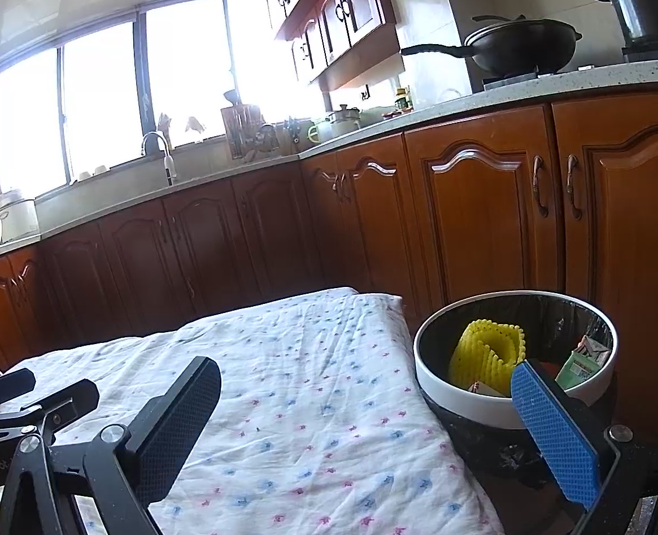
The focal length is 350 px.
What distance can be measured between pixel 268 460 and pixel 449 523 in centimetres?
15.1

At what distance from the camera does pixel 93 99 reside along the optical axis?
1.783m

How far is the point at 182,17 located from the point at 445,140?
2.327 metres

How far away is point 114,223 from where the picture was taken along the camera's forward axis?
4.634ft

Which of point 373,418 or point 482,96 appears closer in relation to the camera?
point 373,418

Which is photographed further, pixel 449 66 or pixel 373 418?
pixel 449 66

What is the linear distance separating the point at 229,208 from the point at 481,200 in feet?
4.033

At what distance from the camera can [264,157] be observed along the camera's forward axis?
1.974 meters

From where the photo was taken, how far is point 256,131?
6.278ft

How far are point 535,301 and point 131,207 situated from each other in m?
1.626

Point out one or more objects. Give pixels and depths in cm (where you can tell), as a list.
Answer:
- yellow foam net (487, 351)
- green packet (580, 368): 21.9 cm
- round white-rimmed trash bin (470, 410): 22.8 cm

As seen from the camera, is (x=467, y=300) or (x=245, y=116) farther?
(x=245, y=116)

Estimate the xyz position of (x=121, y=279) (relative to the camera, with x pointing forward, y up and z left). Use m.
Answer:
(1.464, -0.062, 1.003)

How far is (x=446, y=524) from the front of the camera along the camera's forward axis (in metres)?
0.157

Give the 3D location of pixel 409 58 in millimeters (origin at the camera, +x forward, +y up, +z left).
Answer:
(1143, 807, -292)

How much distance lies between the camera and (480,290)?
0.786 metres

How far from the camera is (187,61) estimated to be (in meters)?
1.963

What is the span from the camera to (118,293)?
146.4cm
